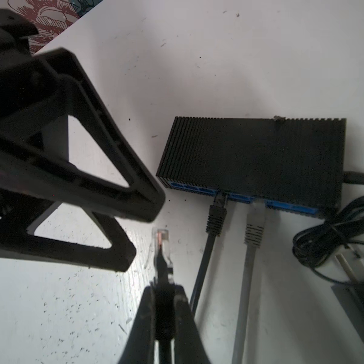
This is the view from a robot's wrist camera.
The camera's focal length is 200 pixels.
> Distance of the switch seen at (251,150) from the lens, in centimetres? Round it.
about 17 cm
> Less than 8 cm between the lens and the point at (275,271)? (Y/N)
N
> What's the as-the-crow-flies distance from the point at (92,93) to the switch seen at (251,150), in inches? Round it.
about 5 in
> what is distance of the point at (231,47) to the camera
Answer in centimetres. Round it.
about 26 cm
